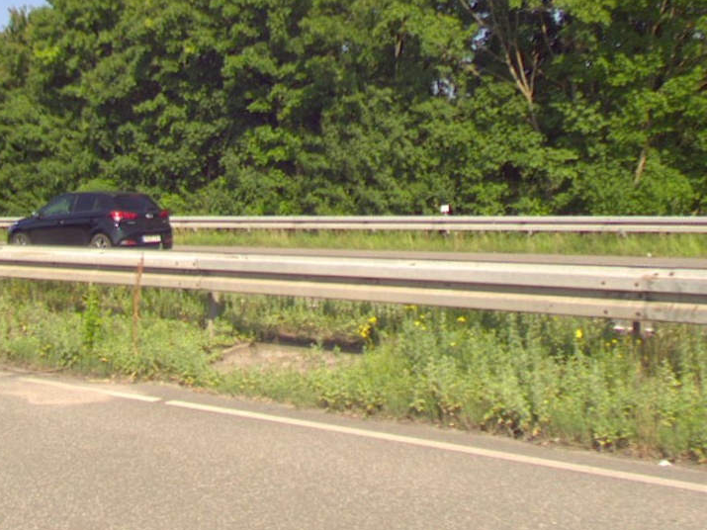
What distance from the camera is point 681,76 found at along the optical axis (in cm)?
2545

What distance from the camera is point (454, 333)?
741cm

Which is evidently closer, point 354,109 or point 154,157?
point 354,109

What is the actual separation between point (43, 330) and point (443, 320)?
4404mm

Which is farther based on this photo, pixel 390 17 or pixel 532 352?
pixel 390 17

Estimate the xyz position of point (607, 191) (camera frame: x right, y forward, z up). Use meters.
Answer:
(6.07, 25.21, 1.78)

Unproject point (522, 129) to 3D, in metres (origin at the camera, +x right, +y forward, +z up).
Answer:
(4.32, 26.59, 3.48)

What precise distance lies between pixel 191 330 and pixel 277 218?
20.5 meters

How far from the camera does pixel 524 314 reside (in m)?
7.88

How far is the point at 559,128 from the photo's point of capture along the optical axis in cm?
2734

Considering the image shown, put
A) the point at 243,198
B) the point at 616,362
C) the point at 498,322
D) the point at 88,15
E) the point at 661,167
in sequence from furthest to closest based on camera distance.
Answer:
the point at 88,15 → the point at 243,198 → the point at 661,167 → the point at 498,322 → the point at 616,362

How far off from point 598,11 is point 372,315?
1607 centimetres

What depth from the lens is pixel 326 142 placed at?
28.7 meters

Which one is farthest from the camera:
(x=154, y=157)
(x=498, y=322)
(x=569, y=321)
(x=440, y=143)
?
(x=154, y=157)

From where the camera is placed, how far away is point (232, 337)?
30.9 ft

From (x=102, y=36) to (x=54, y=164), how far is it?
5142mm

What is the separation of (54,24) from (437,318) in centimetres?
2799

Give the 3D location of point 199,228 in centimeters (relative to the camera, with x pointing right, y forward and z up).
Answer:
(-294, 1854, 65)

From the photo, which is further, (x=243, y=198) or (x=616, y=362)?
(x=243, y=198)

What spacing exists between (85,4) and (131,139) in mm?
5330

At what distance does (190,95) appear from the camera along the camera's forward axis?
31.0 meters

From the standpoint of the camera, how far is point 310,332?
9372 mm

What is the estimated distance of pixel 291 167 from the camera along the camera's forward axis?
103 ft
